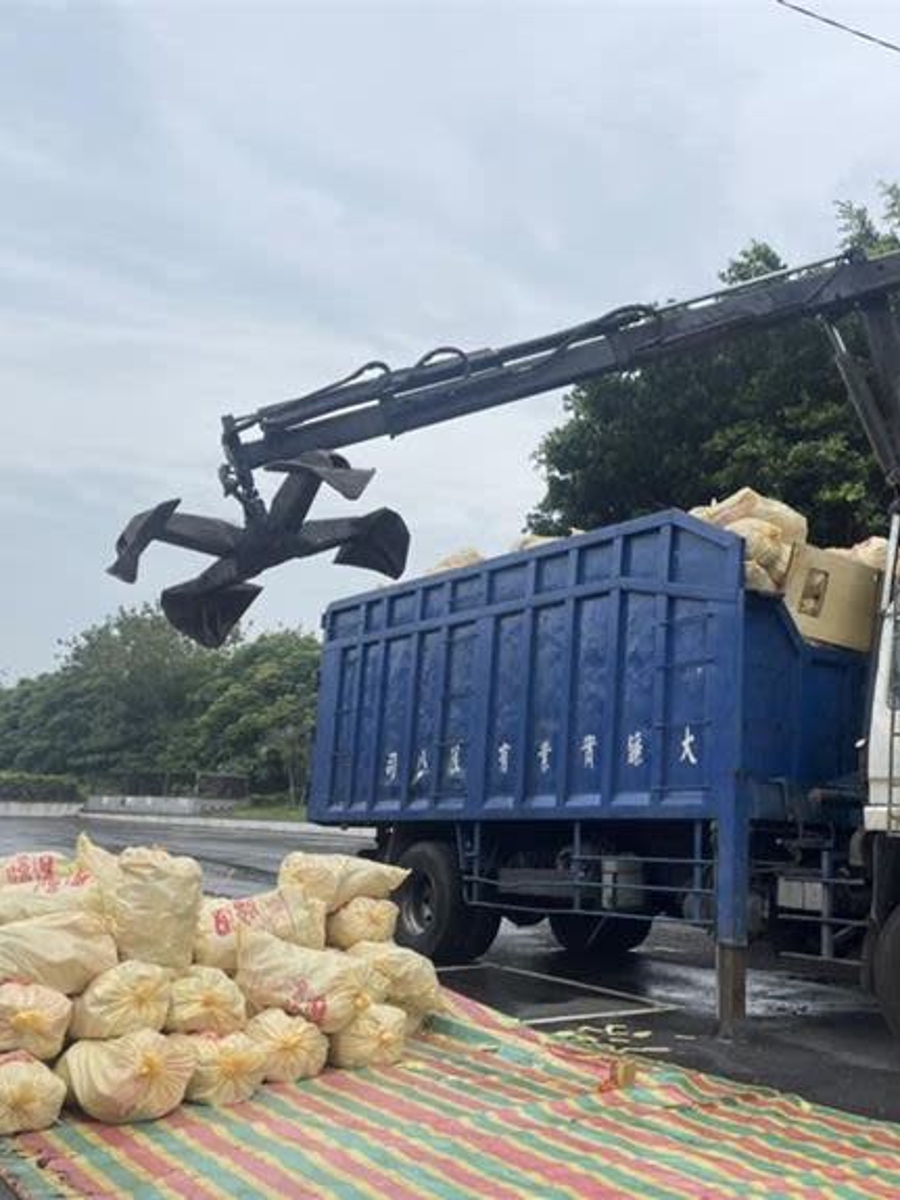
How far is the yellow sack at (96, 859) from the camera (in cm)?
645.7
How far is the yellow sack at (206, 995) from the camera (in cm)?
617.6
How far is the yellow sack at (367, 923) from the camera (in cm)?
760.9
